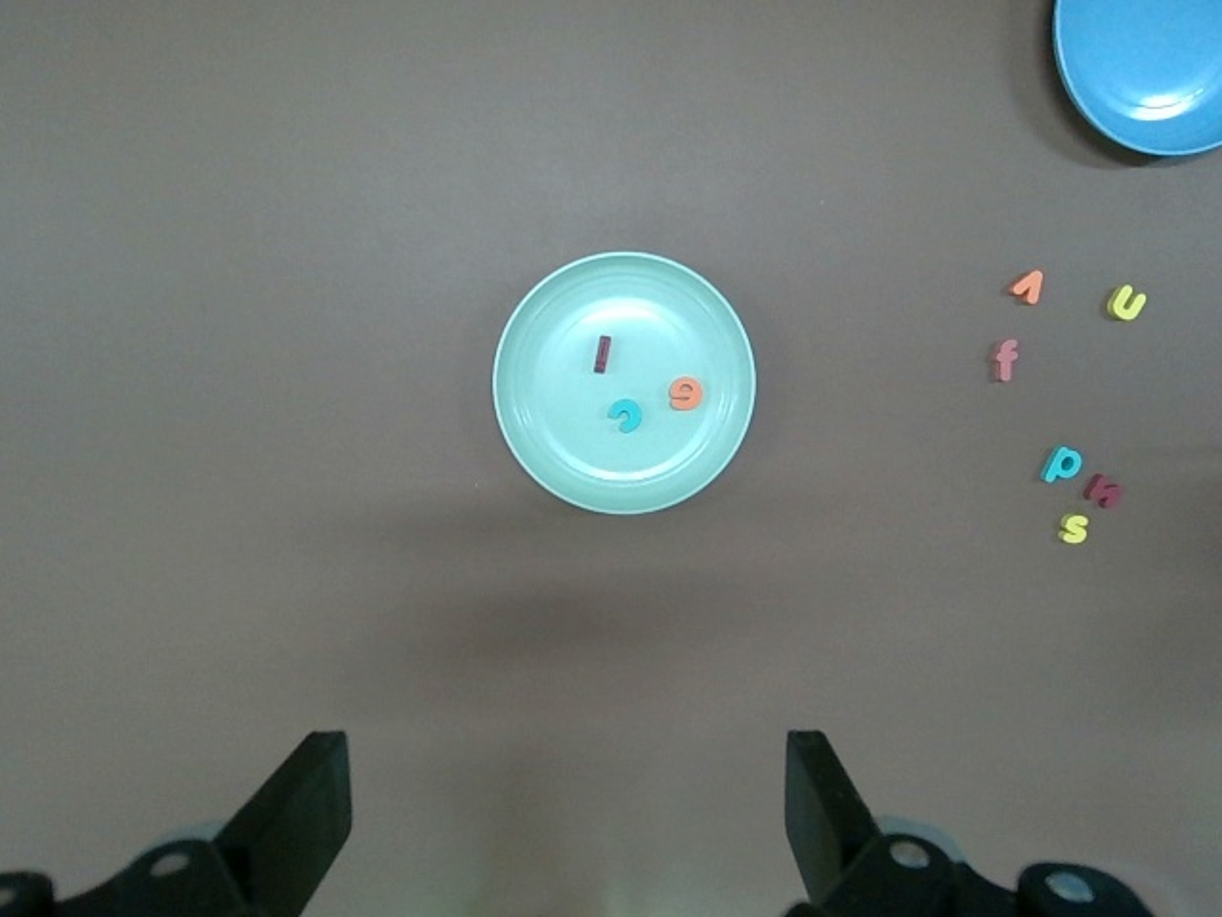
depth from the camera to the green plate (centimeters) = 58
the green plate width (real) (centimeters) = 20
